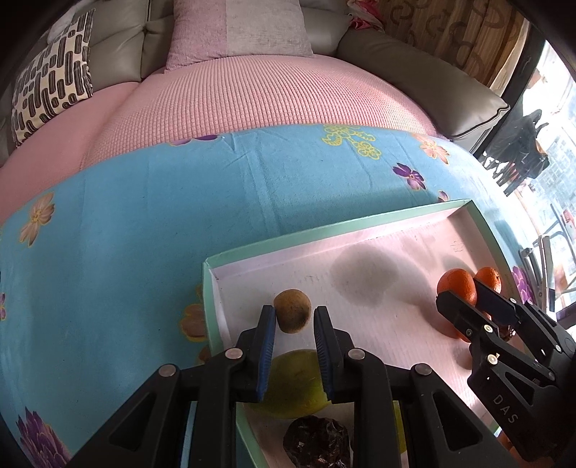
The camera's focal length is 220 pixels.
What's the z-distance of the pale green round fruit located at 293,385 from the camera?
94 mm
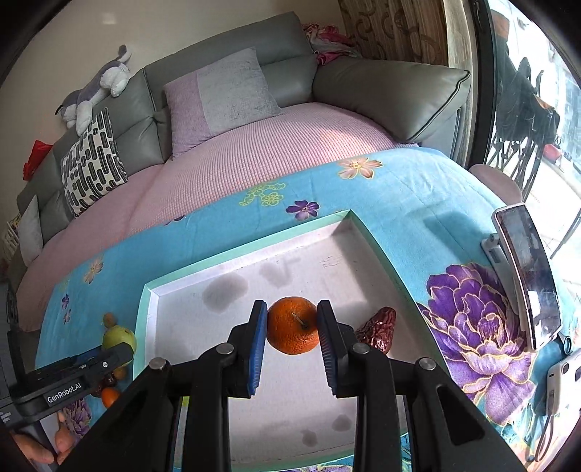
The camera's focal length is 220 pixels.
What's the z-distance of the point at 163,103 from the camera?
747 mm
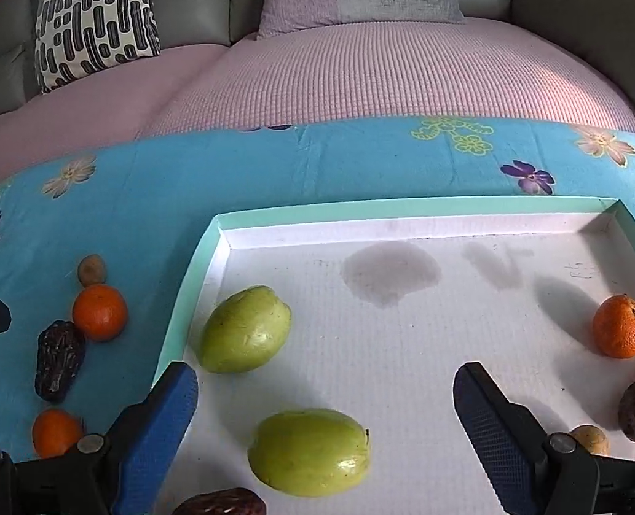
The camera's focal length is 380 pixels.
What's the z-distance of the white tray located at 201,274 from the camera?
224 mm
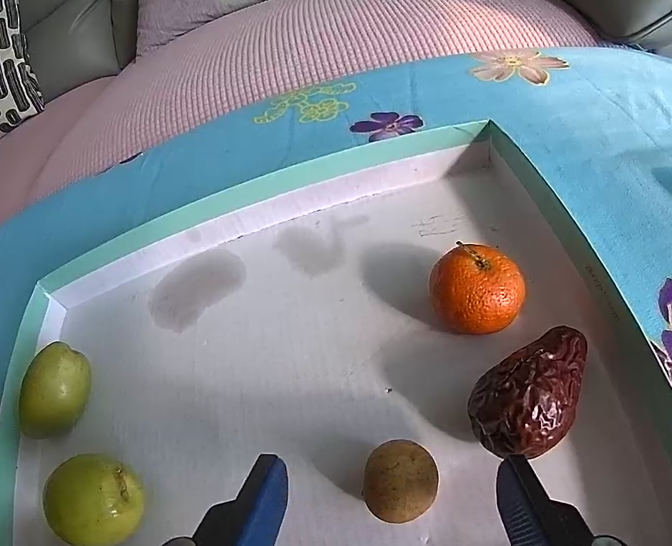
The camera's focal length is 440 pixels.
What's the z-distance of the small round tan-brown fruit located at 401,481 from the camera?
119 mm
